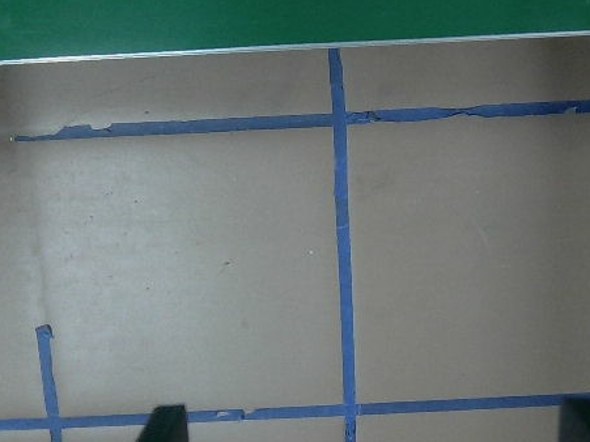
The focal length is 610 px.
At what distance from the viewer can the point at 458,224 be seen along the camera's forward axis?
18.80 inches

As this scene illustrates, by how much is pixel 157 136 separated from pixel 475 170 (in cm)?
25.0

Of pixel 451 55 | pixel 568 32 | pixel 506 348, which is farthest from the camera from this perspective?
pixel 506 348

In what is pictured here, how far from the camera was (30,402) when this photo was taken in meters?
0.524

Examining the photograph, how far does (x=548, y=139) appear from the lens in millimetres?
461

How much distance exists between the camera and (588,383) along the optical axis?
0.498 m

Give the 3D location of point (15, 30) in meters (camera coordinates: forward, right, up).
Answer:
(0.392, -0.179, 0.122)

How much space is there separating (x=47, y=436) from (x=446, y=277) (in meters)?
0.359

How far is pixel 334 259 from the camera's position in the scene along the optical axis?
1.601 ft

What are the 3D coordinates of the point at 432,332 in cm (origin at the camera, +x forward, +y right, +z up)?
(49.6, 11.3, -9.2)

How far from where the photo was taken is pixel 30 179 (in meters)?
0.486

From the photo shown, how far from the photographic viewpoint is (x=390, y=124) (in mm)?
465

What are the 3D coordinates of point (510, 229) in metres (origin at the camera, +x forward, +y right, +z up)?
(0.476, 0.173, -0.007)

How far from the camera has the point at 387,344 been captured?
500 millimetres

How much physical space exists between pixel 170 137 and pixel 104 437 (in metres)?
0.260

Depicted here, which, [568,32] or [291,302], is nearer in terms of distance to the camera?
[568,32]

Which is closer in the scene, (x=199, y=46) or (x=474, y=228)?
(x=199, y=46)

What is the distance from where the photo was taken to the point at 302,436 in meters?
0.519

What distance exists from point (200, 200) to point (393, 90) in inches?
6.84

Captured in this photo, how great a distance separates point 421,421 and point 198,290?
0.217 metres

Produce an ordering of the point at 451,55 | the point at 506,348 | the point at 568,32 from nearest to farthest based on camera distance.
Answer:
the point at 568,32
the point at 451,55
the point at 506,348

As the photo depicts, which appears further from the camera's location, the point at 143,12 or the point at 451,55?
the point at 451,55

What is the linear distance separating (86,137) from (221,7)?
6.50 inches
